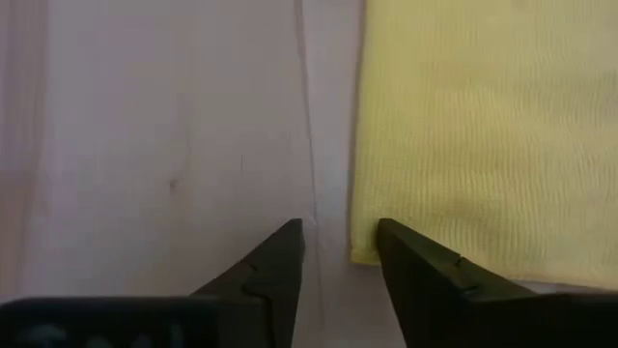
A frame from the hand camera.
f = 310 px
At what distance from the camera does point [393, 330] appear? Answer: 4.3 in
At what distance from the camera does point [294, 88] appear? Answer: 4.6 in
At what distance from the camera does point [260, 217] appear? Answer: 4.3 in
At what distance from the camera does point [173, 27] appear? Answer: 4.5 in
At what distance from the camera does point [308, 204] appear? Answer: 4.4 in
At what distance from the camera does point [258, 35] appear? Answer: 4.7 in
